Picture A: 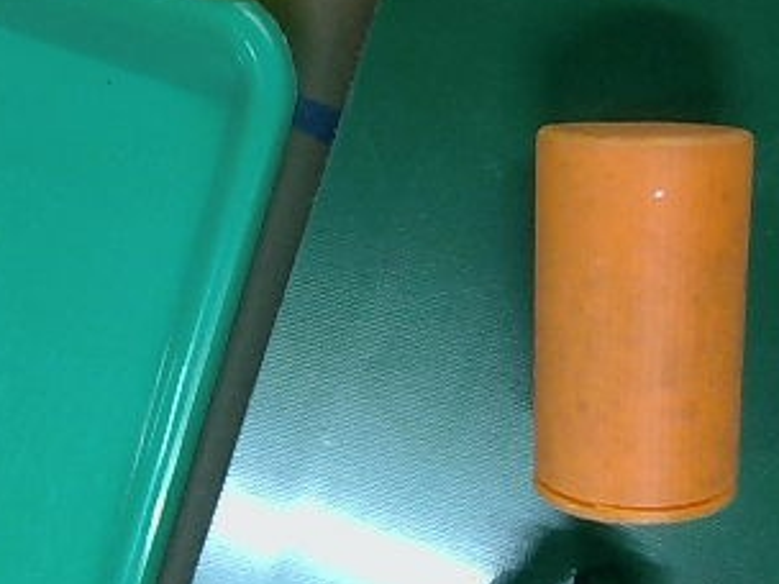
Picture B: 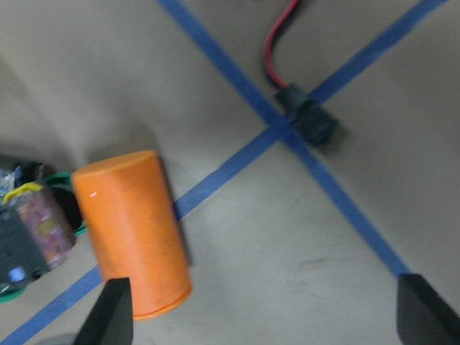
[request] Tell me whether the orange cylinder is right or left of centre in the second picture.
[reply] left
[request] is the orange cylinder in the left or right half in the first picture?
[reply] right
